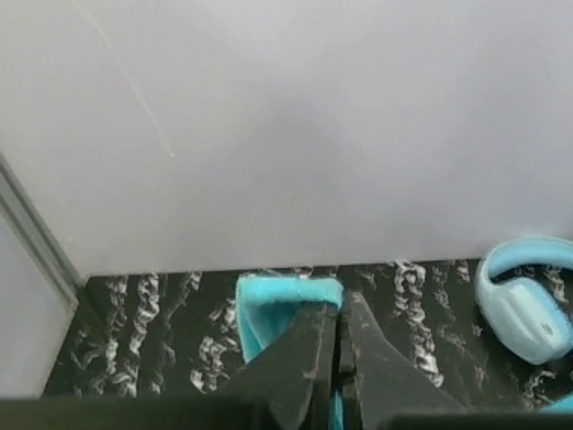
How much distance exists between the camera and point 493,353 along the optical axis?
0.749 meters

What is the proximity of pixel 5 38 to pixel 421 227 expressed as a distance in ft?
1.854

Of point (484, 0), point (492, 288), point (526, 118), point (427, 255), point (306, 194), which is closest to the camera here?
point (484, 0)

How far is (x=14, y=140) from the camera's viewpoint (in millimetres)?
783

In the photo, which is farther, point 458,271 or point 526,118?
point 458,271

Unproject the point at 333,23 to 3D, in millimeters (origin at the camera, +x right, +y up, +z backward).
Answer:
(51, 204, -629)

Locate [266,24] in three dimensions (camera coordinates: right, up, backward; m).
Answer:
(-0.020, 0.203, -0.638)

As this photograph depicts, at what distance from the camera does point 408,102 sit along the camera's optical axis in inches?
27.19

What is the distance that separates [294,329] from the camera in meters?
0.111

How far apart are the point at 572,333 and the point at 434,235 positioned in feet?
0.788

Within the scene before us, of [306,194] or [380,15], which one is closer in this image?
[380,15]

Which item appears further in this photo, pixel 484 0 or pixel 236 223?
pixel 236 223

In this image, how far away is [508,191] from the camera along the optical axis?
2.537 ft

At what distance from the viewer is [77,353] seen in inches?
34.13

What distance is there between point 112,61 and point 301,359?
655mm

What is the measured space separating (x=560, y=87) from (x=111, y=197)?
23.67 inches

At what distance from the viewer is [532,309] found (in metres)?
0.688

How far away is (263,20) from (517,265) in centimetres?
50.3

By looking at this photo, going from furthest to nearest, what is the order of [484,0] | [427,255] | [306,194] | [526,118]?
[427,255] → [306,194] → [526,118] → [484,0]

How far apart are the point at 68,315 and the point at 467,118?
2.130 ft

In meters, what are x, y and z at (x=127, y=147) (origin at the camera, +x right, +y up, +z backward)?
(-0.199, 0.085, -0.775)

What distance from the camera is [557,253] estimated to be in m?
0.811

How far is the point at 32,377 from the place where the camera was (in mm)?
846
